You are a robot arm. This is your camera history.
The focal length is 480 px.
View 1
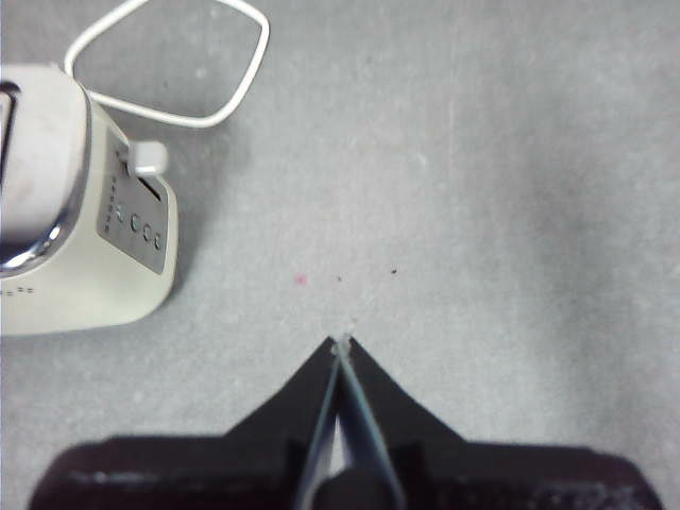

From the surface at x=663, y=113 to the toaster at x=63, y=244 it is 551 millimetres.
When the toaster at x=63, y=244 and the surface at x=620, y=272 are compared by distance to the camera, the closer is the toaster at x=63, y=244.
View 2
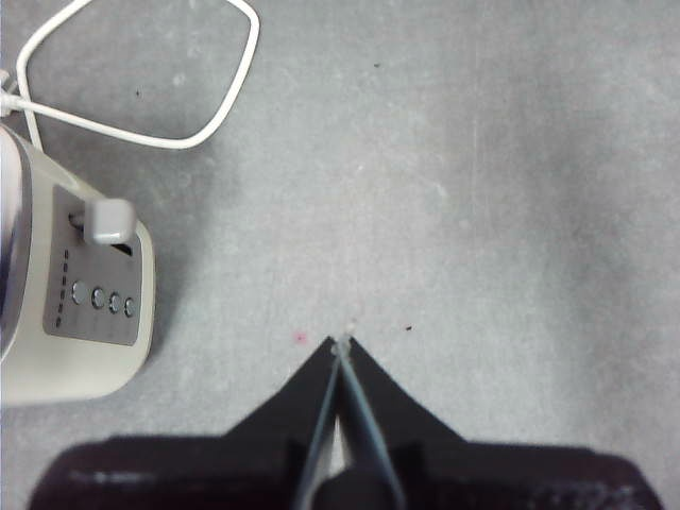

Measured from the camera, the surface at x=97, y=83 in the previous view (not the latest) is 531 millimetres away.
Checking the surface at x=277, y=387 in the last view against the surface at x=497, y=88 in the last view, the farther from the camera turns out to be the surface at x=497, y=88 in the last view.
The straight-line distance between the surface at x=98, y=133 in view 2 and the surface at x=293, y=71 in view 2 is 188 millimetres.
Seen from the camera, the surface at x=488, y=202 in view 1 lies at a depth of 470 millimetres.
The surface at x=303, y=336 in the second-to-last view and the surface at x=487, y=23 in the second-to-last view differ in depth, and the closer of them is the surface at x=303, y=336 in the second-to-last view.
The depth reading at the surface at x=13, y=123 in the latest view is 450 millimetres.
